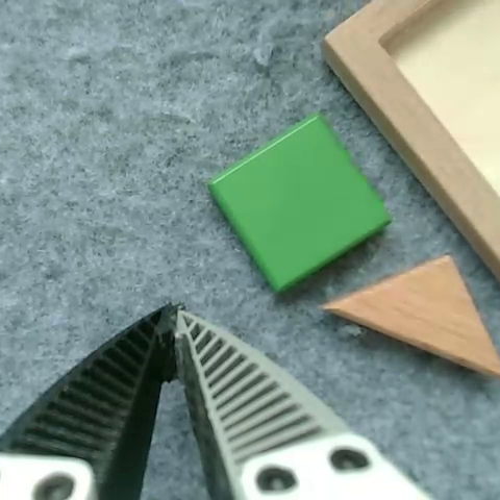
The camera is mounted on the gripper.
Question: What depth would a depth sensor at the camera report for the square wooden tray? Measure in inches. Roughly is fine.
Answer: 5

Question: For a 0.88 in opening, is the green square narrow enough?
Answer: No.

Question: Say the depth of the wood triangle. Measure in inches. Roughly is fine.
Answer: 5

